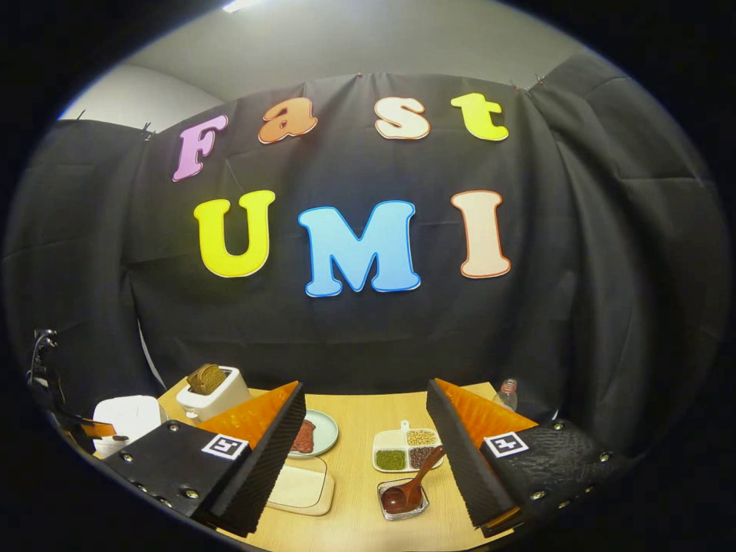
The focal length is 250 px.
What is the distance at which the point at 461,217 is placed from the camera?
671 millimetres

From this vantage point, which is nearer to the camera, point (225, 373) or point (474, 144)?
point (225, 373)

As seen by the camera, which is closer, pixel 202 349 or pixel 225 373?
pixel 225 373

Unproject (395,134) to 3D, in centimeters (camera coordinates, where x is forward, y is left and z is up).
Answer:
(67.8, -9.3, 52.8)

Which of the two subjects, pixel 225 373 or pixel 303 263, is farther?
pixel 303 263

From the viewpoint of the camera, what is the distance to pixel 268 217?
2.252 ft

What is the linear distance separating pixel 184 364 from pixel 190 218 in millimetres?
623

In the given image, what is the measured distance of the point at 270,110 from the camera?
665 millimetres

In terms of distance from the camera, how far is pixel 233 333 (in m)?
0.70

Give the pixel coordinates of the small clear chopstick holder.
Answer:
(401, 500)

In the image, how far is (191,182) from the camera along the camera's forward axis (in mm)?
657

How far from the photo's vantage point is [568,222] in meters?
0.60

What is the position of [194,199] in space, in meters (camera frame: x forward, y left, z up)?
(0.660, 0.607, 0.308)

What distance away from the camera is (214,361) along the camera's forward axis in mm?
701

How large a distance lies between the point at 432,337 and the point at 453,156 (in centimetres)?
65.0

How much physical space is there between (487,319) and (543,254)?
301mm

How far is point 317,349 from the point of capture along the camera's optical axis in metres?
0.71

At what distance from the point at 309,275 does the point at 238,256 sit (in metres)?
0.24
